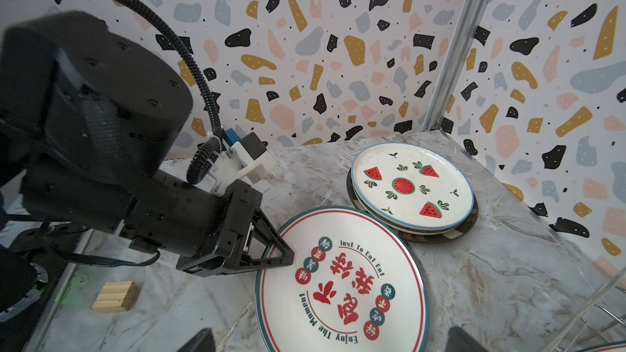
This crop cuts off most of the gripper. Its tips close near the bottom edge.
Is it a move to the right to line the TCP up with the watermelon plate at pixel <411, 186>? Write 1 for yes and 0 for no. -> 1
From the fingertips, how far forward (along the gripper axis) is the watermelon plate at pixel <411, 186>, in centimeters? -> 31.7
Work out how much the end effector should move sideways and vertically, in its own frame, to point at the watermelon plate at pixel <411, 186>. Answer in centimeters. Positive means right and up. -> [14.4, -7.0]
